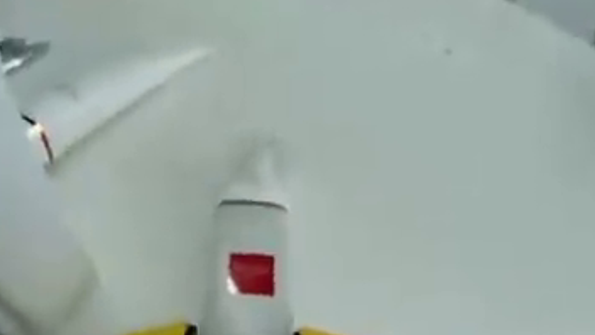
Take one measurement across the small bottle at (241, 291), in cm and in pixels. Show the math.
Real size ≈ 2.4 cm
Edge pixels: (212, 290), (288, 293)
Apparent size = √((288 − 212)² + (293 − 290)²) = 76 px
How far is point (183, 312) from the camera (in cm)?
12.8
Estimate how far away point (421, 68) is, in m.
0.282
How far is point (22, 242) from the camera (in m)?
0.091
